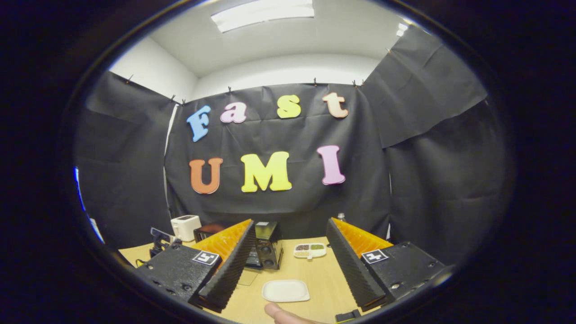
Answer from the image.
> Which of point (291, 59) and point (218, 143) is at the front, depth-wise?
point (218, 143)
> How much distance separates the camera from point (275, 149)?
Maybe 1.042 meters.
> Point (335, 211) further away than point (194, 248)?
Yes
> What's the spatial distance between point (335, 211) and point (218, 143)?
That's roughly 1.048 meters.
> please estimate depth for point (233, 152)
About 1.035 meters.
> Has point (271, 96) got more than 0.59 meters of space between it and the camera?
Yes
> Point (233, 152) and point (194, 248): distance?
Somewhere around 1.035 meters.
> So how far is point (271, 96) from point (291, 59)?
That's roughly 0.924 meters.
